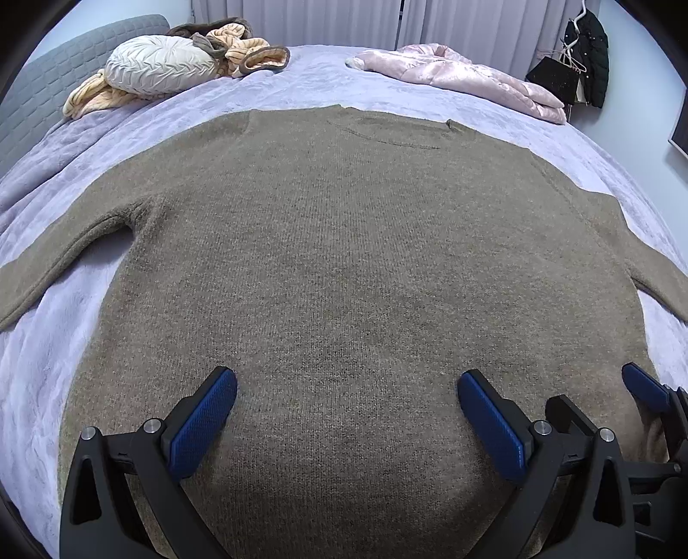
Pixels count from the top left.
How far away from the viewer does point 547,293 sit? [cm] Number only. 11.1
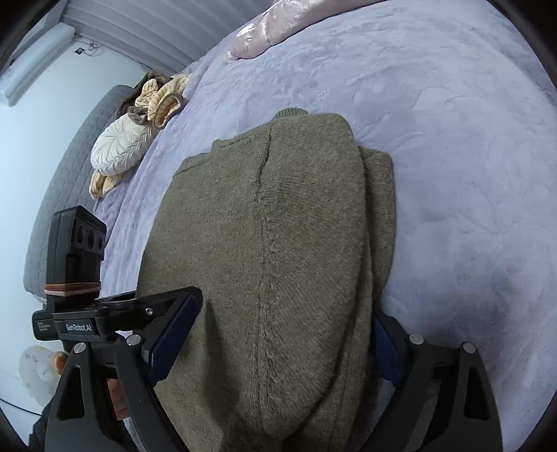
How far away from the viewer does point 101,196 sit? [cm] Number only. 77.1
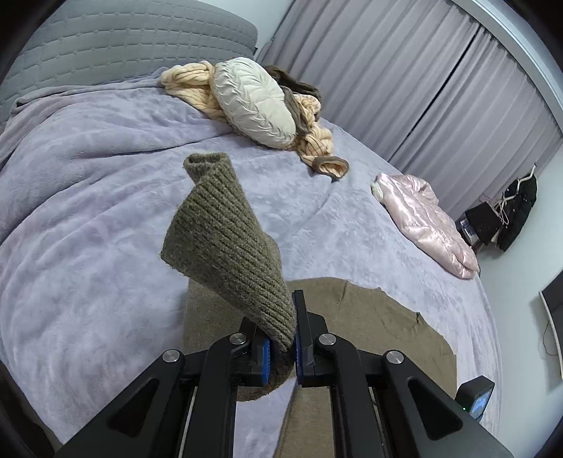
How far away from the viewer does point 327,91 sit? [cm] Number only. 145.1
